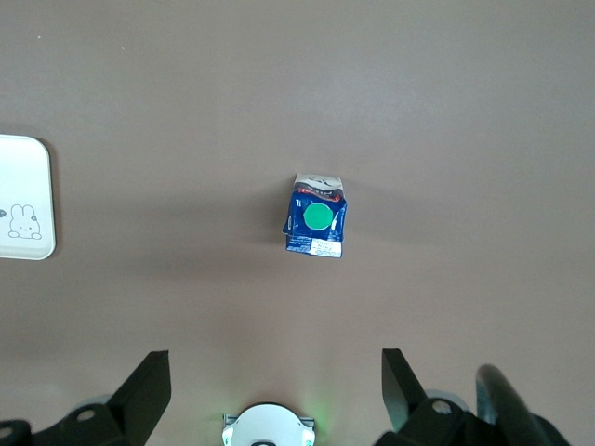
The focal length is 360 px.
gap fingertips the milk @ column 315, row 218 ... 28.2 centimeters
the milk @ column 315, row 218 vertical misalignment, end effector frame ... up by 3.5 centimeters
